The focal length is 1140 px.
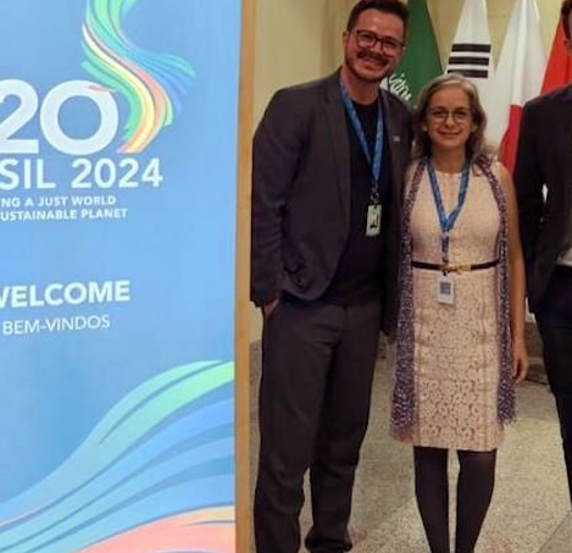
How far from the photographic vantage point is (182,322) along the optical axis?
2408 mm

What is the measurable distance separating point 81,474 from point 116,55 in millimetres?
854

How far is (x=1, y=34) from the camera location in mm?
2141

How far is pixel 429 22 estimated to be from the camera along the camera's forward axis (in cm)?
538

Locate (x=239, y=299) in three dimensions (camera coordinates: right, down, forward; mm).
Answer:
(-100, 50, 2455)

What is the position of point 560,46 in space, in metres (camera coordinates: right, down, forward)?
(1.18, -0.99, 4.87)

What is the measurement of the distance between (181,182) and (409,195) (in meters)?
0.66

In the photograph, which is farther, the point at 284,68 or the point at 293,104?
the point at 284,68

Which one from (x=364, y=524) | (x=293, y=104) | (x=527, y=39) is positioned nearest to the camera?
(x=293, y=104)

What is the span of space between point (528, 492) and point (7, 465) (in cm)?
203

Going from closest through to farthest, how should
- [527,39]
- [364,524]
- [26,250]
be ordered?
1. [26,250]
2. [364,524]
3. [527,39]

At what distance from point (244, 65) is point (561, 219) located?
970 mm

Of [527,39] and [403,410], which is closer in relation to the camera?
[403,410]

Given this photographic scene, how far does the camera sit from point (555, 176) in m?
2.87

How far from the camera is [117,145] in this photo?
2.27 m

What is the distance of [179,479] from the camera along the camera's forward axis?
2.46 metres

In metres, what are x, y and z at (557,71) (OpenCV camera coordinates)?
(1.18, -0.89, 4.92)

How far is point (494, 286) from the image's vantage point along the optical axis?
2.78 m

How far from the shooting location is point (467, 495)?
9.50 ft

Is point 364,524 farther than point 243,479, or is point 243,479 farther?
point 364,524

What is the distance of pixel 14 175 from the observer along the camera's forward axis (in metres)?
2.19

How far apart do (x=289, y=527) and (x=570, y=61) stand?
2913mm

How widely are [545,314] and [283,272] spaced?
2.37 ft
